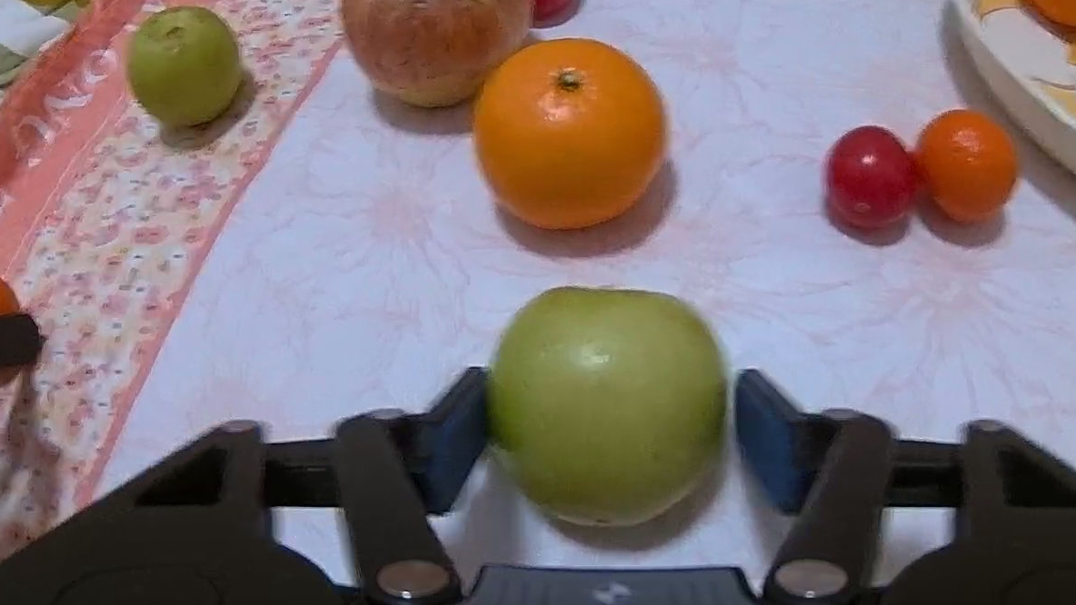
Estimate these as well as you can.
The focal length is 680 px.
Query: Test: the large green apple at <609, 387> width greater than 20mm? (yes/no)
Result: yes
